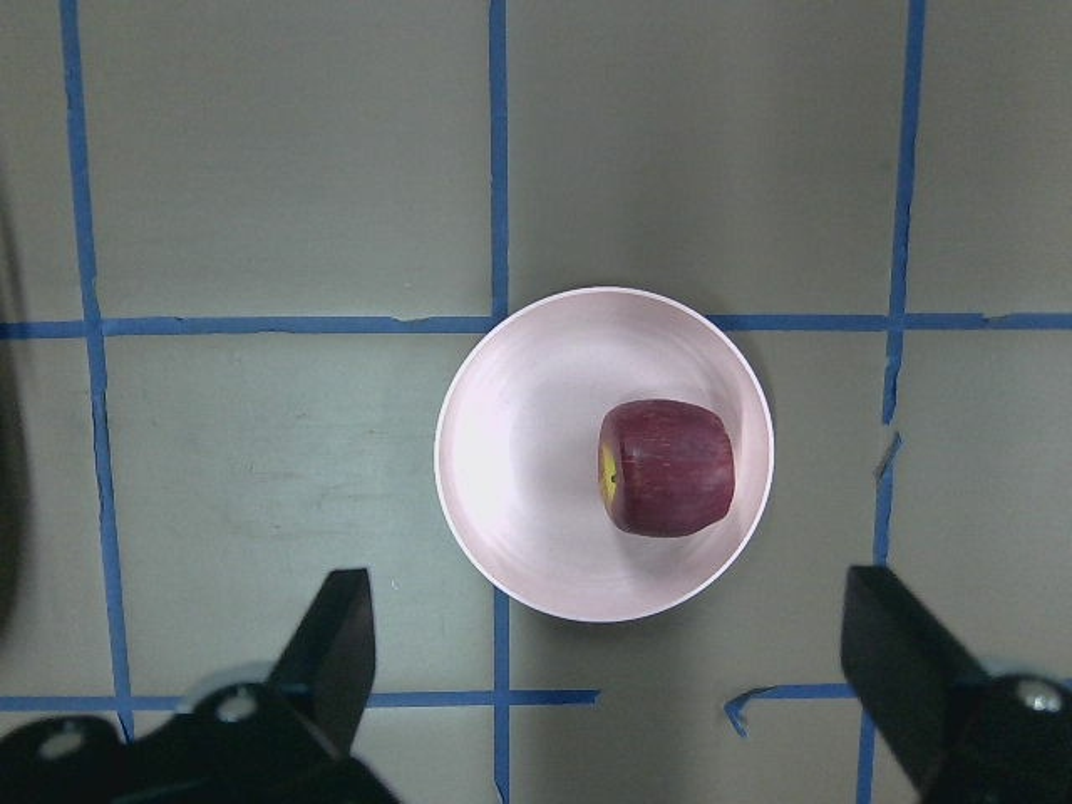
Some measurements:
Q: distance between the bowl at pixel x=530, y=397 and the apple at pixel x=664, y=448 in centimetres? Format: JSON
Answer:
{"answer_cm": 9.8}
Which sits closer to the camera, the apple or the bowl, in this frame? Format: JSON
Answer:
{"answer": "apple"}
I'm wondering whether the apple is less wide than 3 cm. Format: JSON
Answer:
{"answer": false}
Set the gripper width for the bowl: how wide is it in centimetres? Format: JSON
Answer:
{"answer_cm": 19.3}
